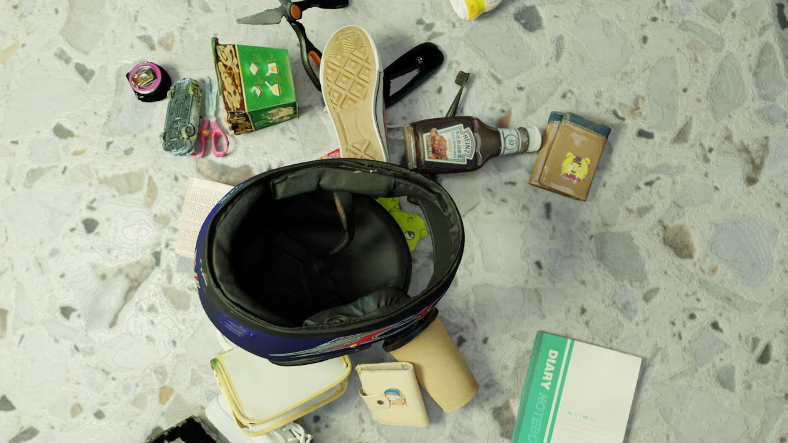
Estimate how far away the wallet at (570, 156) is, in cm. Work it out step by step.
Opposite edges: (582, 116), (556, 193)
Actual size parallel to the image plane: about 11.8 cm
Size in the image = sqrt((582 - 556)^2 + (193 - 116)^2) = 81 px
Focal length: about 560 px
Depth = focal length * actual size / size in the image = 560 * 11.8 / 81 = 81.6 cm
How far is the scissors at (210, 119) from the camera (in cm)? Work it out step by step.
Opposite edges: (210, 78), (194, 158)
Actual size parallel to the image plane: about 12.4 cm
Size in the image = sqrt((210 - 194)^2 + (158 - 78)^2) = 82 px
Depth = focal length * actual size / size in the image = 560 * 12.4 / 82 = 84.7 cm
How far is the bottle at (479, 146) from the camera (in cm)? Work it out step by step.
Opposite edges: (404, 148), (541, 139)
Actual size parallel to the image plane: about 19.6 cm
Size in the image = sqrt((541 - 404)^2 + (148 - 139)^2) = 137 px
Depth = focal length * actual size / size in the image = 560 * 19.6 / 137 = 80.1 cm
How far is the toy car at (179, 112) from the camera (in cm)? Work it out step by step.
Opposite edges: (188, 77), (176, 155)
Actual size parallel to the image plane: about 11.8 cm
Size in the image = sqrt((188 - 176)^2 + (155 - 77)^2) = 79 px
Depth = focal length * actual size / size in the image = 560 * 11.8 / 79 = 83.6 cm
